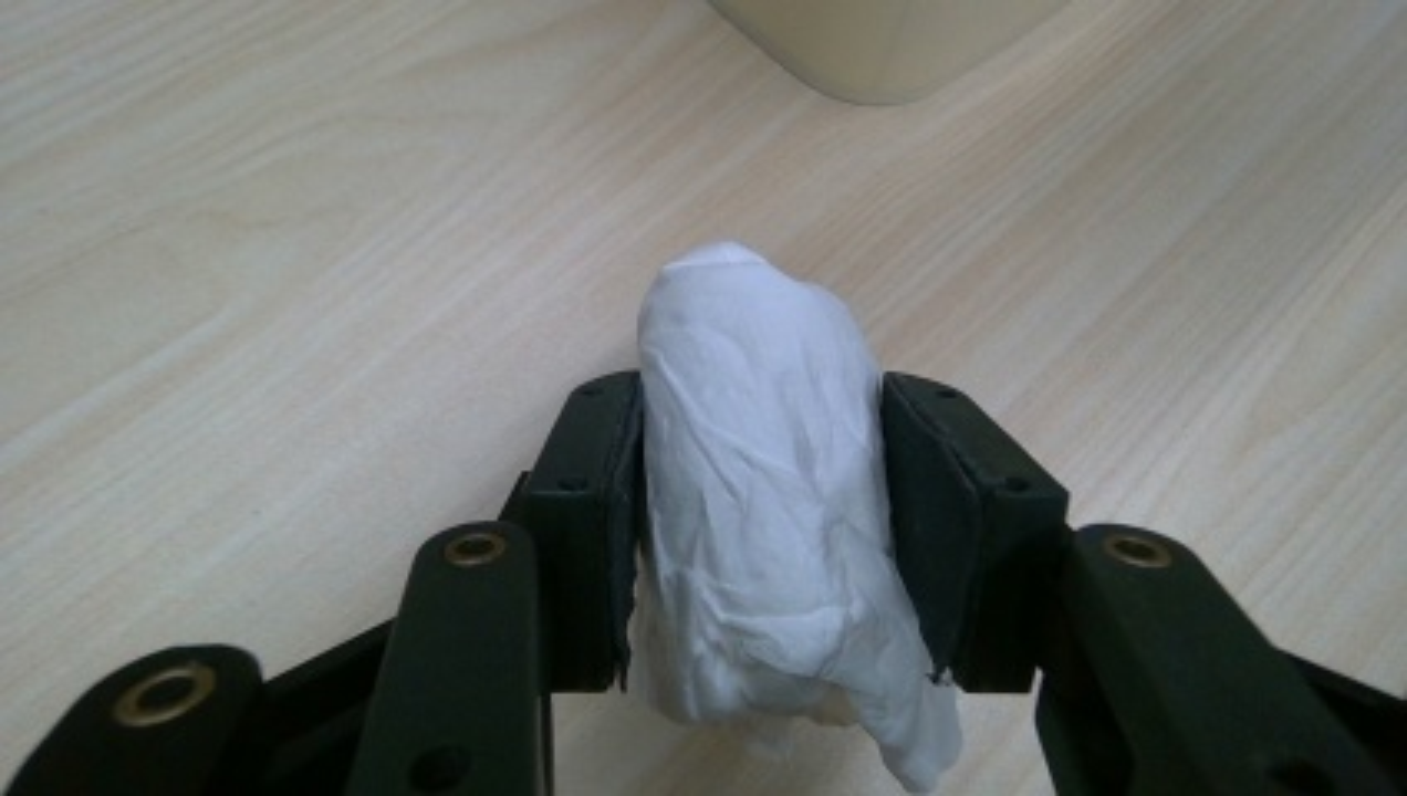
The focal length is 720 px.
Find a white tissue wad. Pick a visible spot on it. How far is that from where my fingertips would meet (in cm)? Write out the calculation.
Where the fingertips would meet: at (765, 446), depth ~ 11.4 cm
White tissue wad: at (774, 621), depth ~ 8.5 cm
Ahead = object depth - fingertip depth = 8.5 - 11.4 = -2.9 cm
Right of the fingertips ~ -0.1 cm
Down from the fingertips ~ 1.9 cm
Distance = sqrt(ahead**2 + right**2 + down**2) = sqrt((-2.9)**2 + (-0.1)**2 + 1.9**2) = 3.5 cm
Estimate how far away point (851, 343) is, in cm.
10.9
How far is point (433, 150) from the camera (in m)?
0.16
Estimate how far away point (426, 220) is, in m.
0.16
